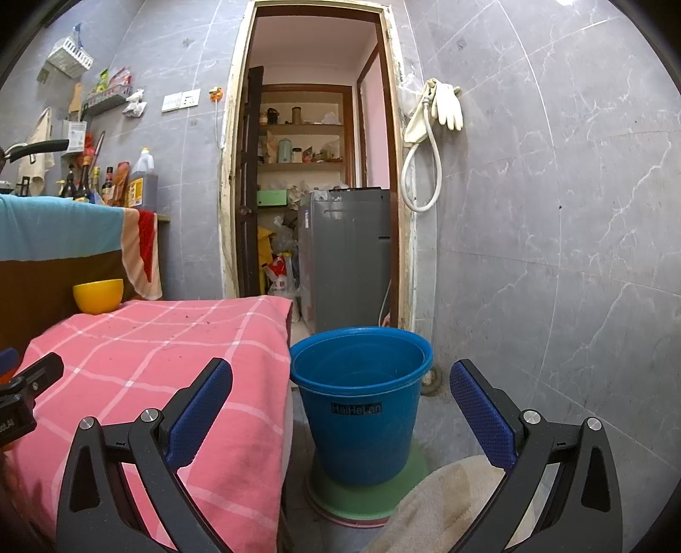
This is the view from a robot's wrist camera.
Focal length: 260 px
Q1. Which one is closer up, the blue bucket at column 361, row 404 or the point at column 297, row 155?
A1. The blue bucket at column 361, row 404

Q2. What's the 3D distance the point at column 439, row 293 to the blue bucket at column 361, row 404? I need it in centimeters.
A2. 78.9cm

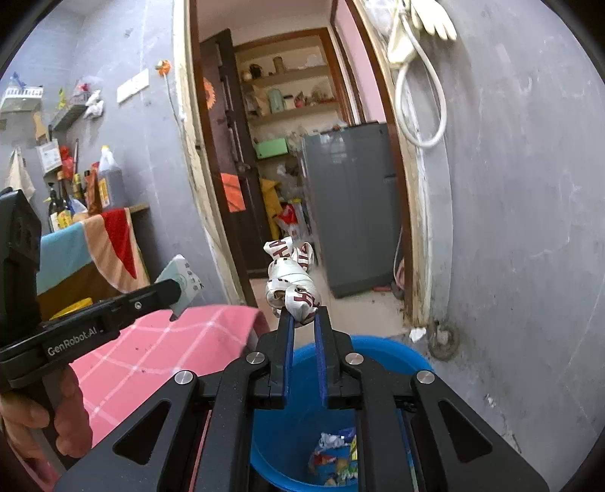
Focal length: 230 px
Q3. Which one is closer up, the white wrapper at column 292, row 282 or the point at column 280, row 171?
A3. The white wrapper at column 292, row 282

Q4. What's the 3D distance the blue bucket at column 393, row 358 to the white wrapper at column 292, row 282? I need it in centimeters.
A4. 27.1cm

